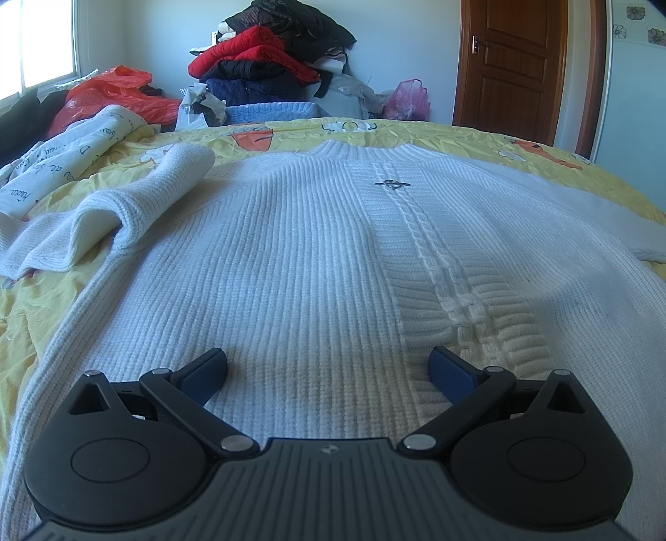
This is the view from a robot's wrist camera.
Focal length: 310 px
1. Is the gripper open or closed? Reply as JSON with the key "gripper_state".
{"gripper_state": "open"}
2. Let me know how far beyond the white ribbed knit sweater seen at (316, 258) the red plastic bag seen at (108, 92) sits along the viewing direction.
39.4 centimetres.
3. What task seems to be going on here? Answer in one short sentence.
The gripper seems to be about to fold a sweater laid out on a bed.
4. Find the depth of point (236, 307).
16.8 centimetres.
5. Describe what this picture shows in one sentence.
A white ribbed knit sweater is spread out on a yellow printed bedspread in front of a black gripper, with piled clothes, bags and a brown door in the background.
